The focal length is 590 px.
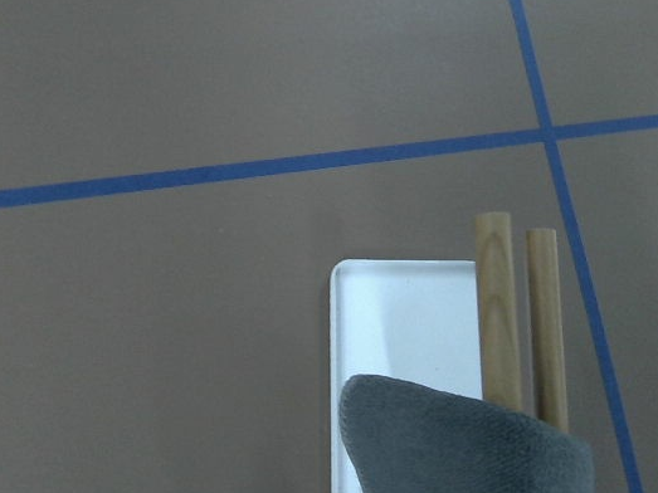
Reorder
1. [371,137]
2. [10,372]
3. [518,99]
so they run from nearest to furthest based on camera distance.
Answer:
1. [10,372]
2. [371,137]
3. [518,99]

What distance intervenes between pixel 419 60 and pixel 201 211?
179 mm

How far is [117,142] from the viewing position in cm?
33.8

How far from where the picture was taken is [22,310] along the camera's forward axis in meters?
0.311

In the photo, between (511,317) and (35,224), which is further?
(35,224)

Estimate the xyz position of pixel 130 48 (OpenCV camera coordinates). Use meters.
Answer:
(-0.118, -0.118, 0.349)

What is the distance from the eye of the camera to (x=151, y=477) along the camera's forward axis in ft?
1.021

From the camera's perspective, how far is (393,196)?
0.372m

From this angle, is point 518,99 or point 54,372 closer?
point 54,372

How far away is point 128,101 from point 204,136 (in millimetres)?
47

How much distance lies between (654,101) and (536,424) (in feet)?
1.071

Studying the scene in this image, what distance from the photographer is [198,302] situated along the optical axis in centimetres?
33.3

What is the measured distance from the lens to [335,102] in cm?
37.4

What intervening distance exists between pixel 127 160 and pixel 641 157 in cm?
35.3

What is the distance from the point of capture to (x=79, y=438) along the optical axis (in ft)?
1.006

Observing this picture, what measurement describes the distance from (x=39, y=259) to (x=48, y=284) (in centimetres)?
1.5

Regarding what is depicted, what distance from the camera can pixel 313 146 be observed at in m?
0.365

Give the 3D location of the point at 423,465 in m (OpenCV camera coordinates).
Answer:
(0.038, 0.088, 0.233)

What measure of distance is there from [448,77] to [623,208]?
15.5 cm

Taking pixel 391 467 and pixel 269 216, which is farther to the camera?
pixel 269 216

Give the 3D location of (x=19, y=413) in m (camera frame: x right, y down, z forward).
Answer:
(-0.159, 0.086, 0.302)

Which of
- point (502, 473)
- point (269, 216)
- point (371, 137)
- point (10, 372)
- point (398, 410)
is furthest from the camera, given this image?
point (371, 137)

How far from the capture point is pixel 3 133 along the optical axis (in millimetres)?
324
